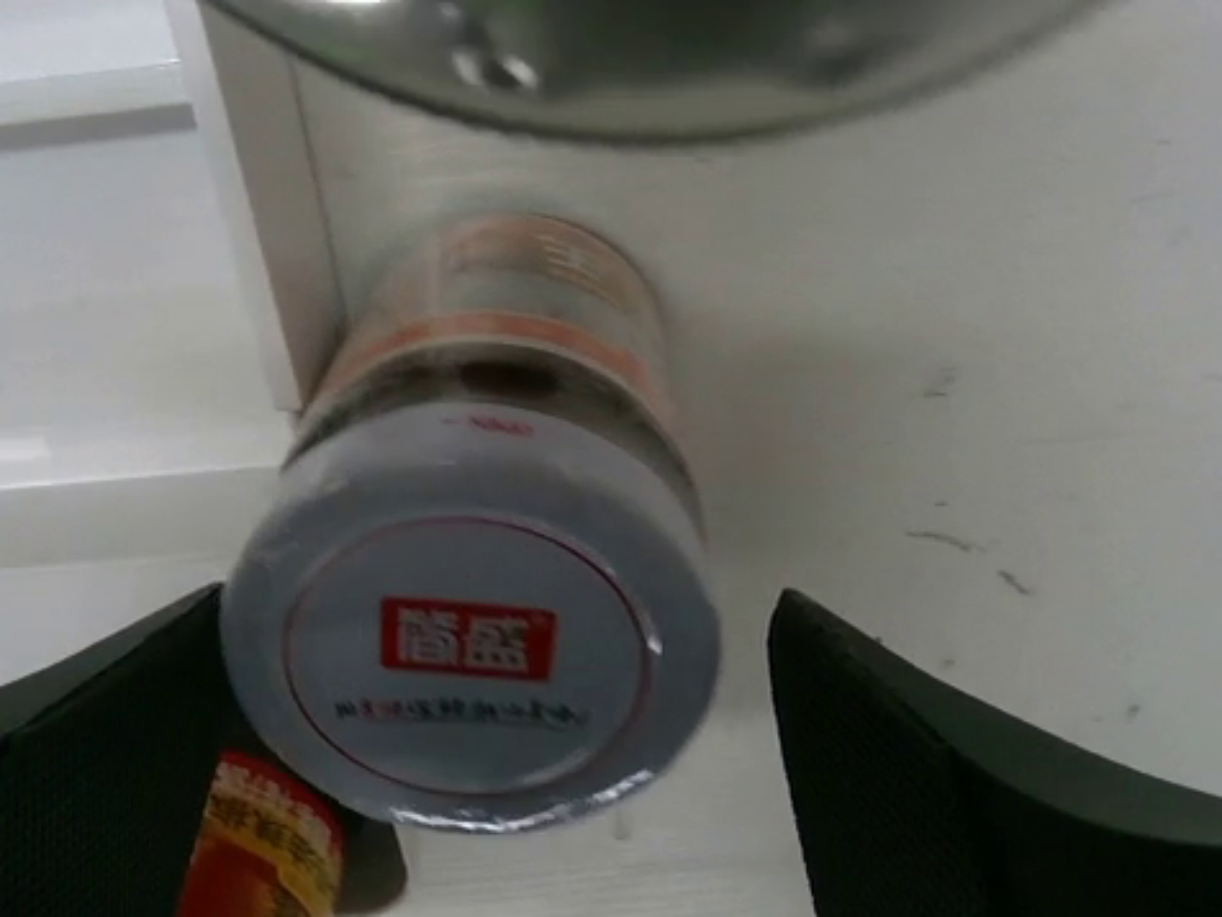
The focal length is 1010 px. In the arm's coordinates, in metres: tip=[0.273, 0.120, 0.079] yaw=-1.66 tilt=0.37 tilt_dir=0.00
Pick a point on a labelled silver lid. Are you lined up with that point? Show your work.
Labelled silver lid: pixel (473, 633)
Spot straight below the gripper: (502, 612)
Error right in the picture ~ -0.001 m
Error up in the picture ~ 0.015 m, ignoring height (the point only appears below the landing spot because of the viewpoint)
Picture right, in the arm's axes = (cos(yaw), sin(yaw)) = (cos(-1.66), sin(-1.66)) = (-0.089, -0.996)
Picture up, in the arm's axes = (-sin(yaw), cos(yaw)) = (0.996, -0.089)
Move = error right * picture right + error up * picture up = -0.001 * (-0.089, -0.996) + 0.015 * (0.996, -0.089) = (0.015, 0.000) m
Goal = tip + move = (0.273, 0.120) + (0.015, 0.000) = (0.288, 0.120) m
Distance to move = sqrt(0.015**2 + 0.000**2) = 0.015 m
Lined up (within 0.02 m)? 0.015 < 0.02, so yes
